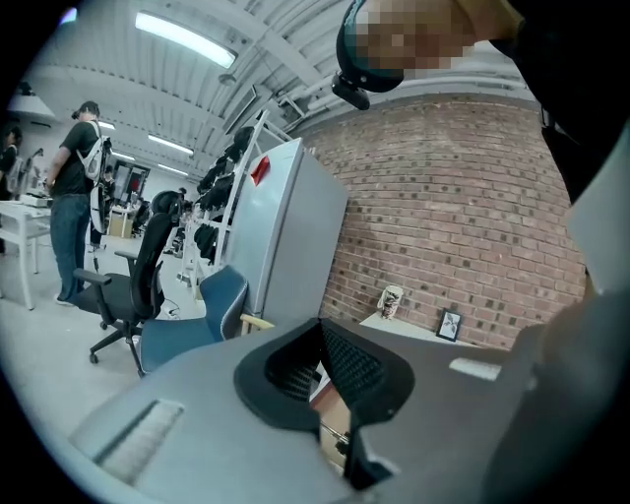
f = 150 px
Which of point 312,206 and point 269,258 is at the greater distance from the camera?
point 312,206
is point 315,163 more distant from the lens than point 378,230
no
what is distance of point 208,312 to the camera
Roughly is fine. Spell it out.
six hundred ninety-six millimetres
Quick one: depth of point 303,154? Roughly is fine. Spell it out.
six hundred thirty-three millimetres
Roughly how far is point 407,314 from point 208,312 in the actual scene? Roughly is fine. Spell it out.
one thousand one hundred twenty-four millimetres
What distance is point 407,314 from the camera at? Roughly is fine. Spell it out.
seven hundred twenty-three millimetres
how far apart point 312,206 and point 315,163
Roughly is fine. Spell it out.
two hundred twenty millimetres
